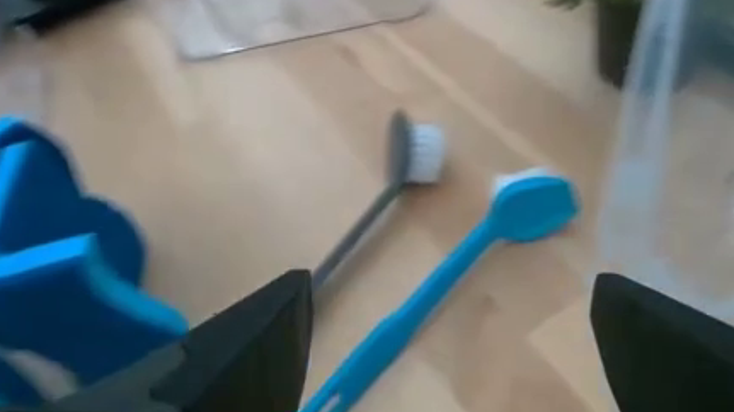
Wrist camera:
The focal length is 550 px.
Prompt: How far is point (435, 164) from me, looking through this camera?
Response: About 33.9 cm

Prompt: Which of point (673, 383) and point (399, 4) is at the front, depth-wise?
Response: Point (673, 383)

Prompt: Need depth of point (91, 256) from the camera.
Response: About 24.4 cm

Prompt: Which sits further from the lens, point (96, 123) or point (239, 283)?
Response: Point (96, 123)

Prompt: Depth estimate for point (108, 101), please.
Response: About 47.4 cm

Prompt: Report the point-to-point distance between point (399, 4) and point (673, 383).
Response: About 44.8 cm

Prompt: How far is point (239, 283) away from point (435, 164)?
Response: About 13.9 cm

